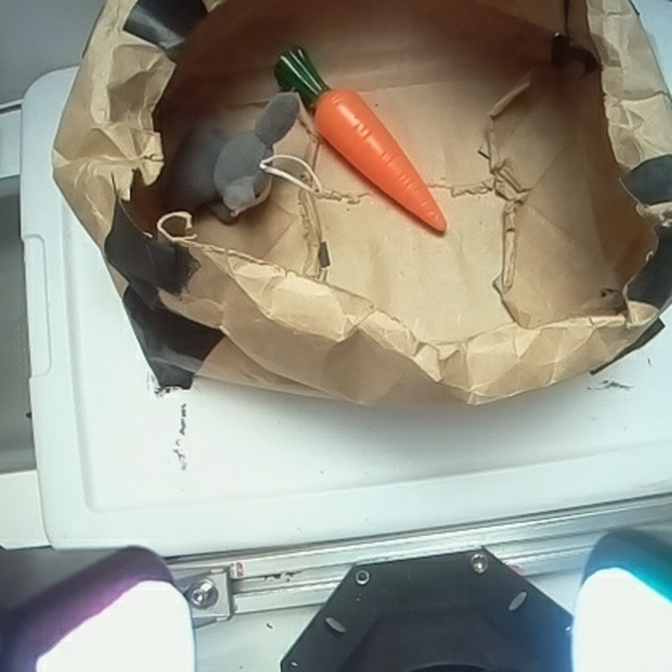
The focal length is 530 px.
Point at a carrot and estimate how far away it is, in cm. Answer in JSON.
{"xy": [348, 124], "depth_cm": 28.7}
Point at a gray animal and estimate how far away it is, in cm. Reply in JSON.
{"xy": [220, 175], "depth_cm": 26.3}
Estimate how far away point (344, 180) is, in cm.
30.2
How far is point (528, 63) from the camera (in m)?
0.294
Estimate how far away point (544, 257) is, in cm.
29.3
